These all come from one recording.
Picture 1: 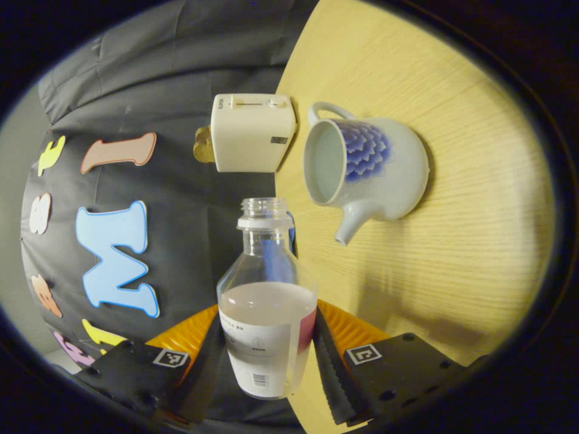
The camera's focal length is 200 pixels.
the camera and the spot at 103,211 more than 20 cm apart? Yes
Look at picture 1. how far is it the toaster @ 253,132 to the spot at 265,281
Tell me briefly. Roughly 30.2 cm.
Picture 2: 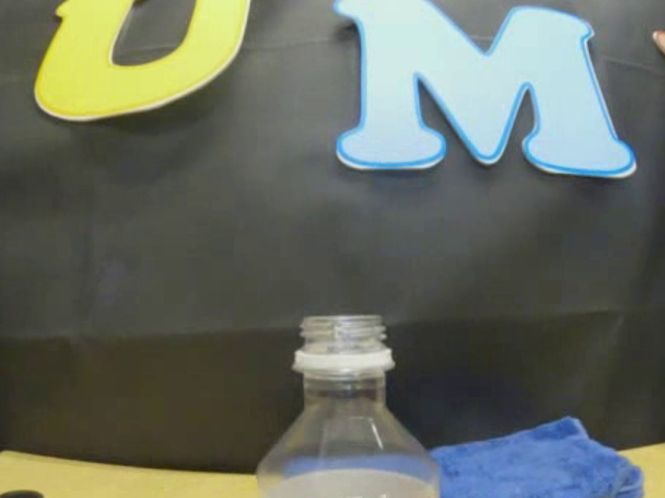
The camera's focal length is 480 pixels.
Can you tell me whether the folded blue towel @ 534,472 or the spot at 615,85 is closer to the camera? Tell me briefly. The folded blue towel @ 534,472 is nearer the lens.
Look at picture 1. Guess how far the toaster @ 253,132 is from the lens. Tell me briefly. Its depth is about 30.9 cm.
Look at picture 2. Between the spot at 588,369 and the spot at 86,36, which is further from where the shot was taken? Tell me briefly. The spot at 86,36, I'd say.
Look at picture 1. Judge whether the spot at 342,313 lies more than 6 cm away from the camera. Yes
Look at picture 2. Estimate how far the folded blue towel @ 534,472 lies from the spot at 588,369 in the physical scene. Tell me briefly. I get 18.1 cm.
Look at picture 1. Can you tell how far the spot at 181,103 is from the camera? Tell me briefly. Approximately 41.8 cm.
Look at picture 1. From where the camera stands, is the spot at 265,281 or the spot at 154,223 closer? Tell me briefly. The spot at 265,281, by the look of it.
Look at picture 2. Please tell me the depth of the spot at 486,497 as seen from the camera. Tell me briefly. Roughly 32.8 cm.
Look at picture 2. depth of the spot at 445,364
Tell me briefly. 47.4 cm or so.
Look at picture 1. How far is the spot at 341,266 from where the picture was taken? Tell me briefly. Depth: 23.0 cm.
